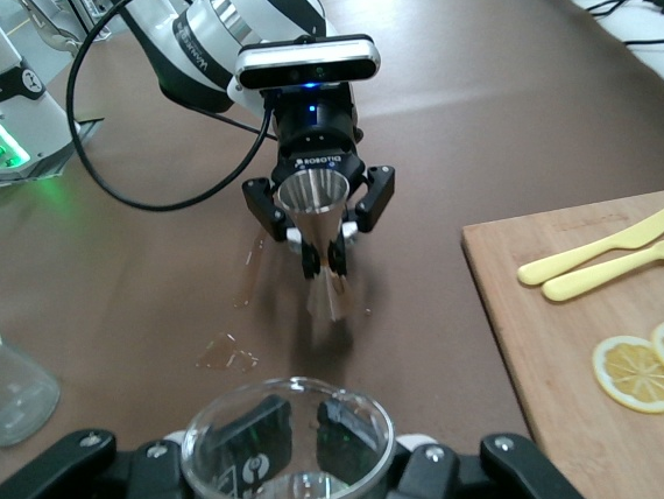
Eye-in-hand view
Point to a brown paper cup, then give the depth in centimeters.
I can't tell, because I don't see any brown paper cup.

cup visible?
Yes

